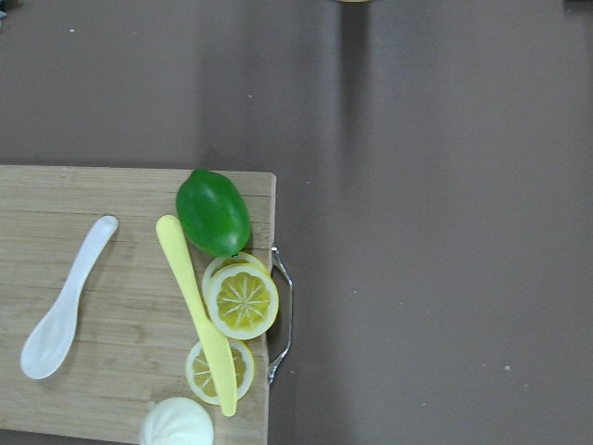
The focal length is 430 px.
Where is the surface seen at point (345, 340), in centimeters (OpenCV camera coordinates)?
(4.1, 10.2, 36.6)

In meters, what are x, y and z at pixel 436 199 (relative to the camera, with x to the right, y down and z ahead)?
(0.117, -0.018, 0.360)

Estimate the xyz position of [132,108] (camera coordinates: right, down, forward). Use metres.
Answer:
(-0.151, -0.103, 0.391)

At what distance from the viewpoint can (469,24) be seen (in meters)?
0.359

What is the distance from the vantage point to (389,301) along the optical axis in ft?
1.190

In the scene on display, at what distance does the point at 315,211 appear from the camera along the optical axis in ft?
1.217

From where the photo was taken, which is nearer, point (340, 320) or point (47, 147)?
point (340, 320)

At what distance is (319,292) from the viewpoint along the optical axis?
36.9cm

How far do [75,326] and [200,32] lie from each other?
0.919 ft

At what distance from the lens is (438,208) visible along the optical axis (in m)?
0.360

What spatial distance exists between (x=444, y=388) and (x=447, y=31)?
299mm

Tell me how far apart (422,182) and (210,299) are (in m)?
0.201

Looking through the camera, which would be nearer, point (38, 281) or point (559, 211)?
point (559, 211)

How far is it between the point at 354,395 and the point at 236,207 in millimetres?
189

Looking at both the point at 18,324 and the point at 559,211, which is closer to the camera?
the point at 559,211

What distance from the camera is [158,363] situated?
0.367 metres

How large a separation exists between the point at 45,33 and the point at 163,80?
0.127 m

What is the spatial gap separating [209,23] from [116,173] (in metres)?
0.158

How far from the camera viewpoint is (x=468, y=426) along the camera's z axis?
1.160 feet

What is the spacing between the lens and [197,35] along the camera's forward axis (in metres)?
0.386

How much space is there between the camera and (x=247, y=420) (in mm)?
358
